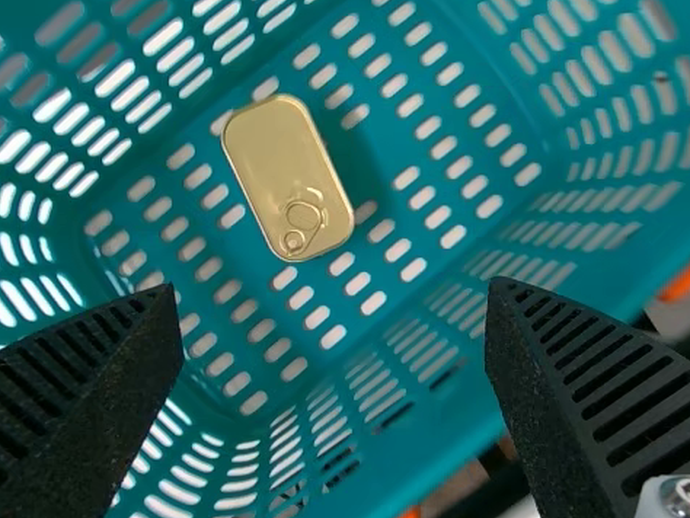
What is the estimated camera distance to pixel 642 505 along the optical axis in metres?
0.066

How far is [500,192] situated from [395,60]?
12.0 cm

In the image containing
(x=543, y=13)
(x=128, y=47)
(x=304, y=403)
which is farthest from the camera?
(x=304, y=403)

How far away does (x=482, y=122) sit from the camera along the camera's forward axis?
0.408 meters

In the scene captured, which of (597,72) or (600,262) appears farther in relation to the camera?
(597,72)

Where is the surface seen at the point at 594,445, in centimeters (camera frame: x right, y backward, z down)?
(3.6, -7.9, 2.7)

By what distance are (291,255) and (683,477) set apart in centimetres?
30.0

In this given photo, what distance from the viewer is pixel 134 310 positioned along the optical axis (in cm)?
12.1

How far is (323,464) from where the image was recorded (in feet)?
0.866

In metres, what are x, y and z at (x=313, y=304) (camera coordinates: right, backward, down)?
(-0.022, -0.402, 0.033)

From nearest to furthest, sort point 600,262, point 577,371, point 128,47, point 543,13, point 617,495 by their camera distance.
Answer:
point 617,495 → point 577,371 → point 600,262 → point 128,47 → point 543,13

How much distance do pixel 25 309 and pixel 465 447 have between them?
260 millimetres

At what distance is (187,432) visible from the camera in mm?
351

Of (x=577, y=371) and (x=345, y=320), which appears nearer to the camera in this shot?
(x=577, y=371)

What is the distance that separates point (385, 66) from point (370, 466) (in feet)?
0.930

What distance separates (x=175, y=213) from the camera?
15.77 inches

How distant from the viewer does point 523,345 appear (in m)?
0.107

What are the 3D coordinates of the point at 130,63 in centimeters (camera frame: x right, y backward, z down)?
(-11.5, -31.6, -10.5)

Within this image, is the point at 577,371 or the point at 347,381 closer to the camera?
the point at 577,371

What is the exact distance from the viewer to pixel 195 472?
317 mm

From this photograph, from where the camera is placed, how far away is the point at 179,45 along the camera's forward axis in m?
0.331

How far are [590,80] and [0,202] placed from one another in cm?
34.6

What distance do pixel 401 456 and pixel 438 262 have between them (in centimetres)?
20.4
